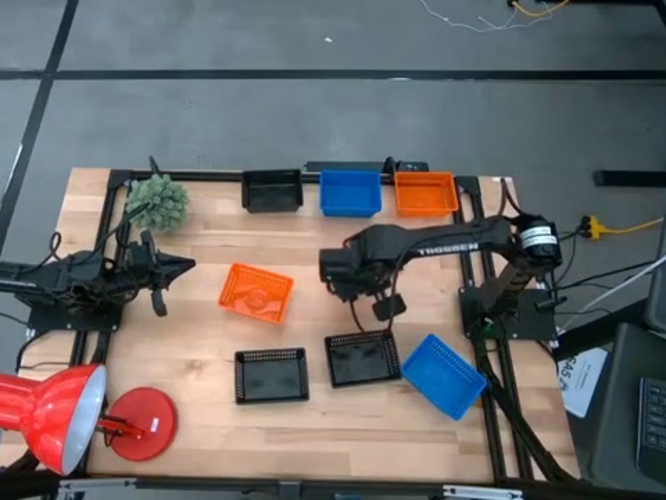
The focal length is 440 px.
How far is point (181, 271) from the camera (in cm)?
90.7
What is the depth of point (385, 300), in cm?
87.6
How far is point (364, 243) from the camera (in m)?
0.740
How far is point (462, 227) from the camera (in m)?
0.688
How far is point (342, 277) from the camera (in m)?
0.807
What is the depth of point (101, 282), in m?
0.819
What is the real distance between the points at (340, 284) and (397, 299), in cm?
11.6
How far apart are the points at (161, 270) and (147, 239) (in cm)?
7.7
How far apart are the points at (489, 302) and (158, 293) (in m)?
0.660
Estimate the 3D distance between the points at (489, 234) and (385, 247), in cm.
15.6
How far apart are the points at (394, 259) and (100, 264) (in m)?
0.517
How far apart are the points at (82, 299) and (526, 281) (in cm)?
86.2
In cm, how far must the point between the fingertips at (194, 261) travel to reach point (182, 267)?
3.0
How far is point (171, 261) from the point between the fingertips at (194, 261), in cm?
4.8
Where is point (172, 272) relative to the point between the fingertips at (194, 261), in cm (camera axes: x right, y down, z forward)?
-3.9, 2.2, -2.8
